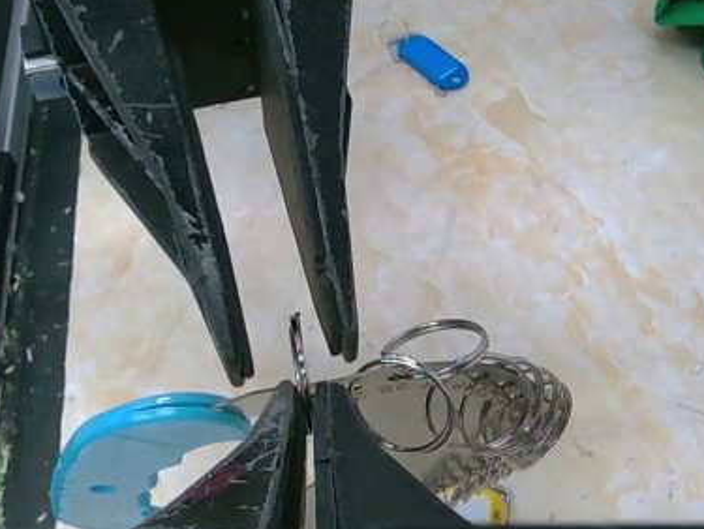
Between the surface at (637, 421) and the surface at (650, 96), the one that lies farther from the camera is the surface at (650, 96).
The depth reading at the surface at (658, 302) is 35.2 centimetres.
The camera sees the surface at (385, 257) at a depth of 37.0 centimetres.
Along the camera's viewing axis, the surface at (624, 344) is 34.2 centimetres out.
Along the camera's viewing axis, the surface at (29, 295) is 37.8 centimetres out.
